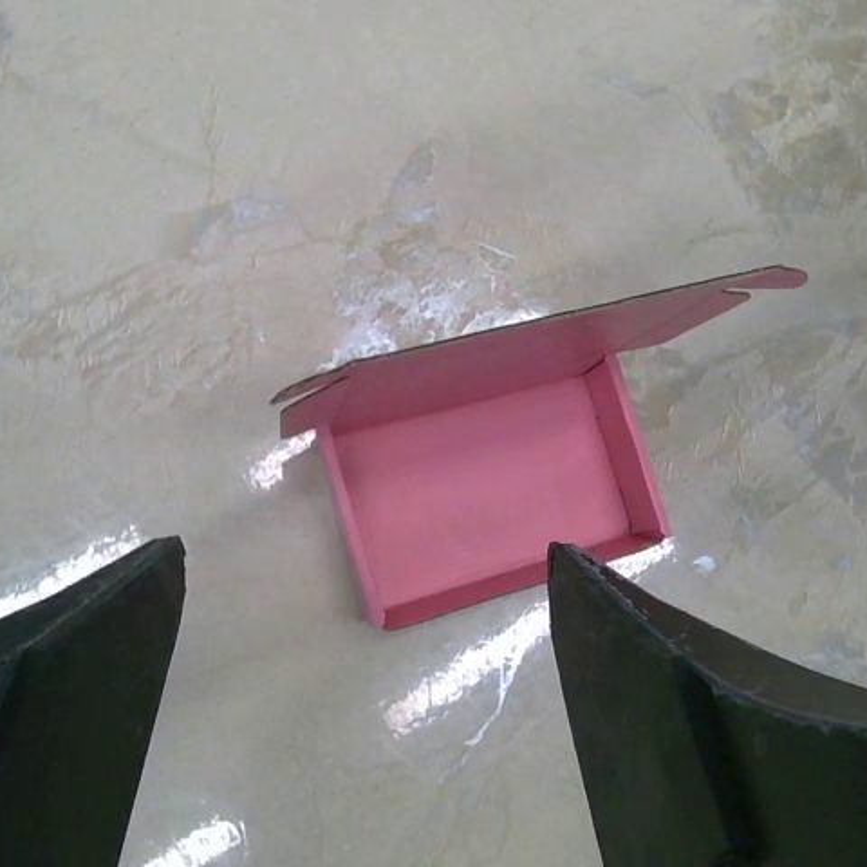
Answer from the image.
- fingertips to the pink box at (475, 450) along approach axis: 12 cm
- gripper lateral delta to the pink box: right 4 cm
